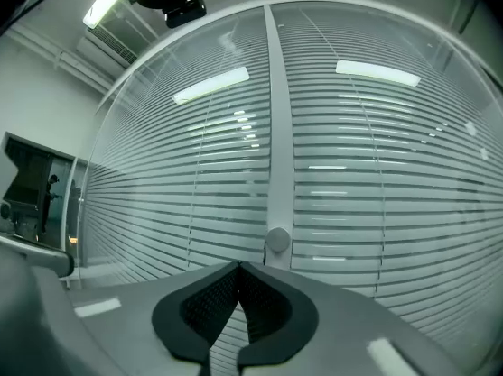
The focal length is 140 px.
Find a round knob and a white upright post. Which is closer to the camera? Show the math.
Round knob: at (278, 239), depth: about 16.5 cm
White upright post: at (276, 135), depth: about 19.4 cm
Comparison: 16.5 < 19.4
Closer: round knob
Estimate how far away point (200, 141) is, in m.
0.283
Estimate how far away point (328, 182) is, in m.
0.184
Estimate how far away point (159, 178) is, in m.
0.313
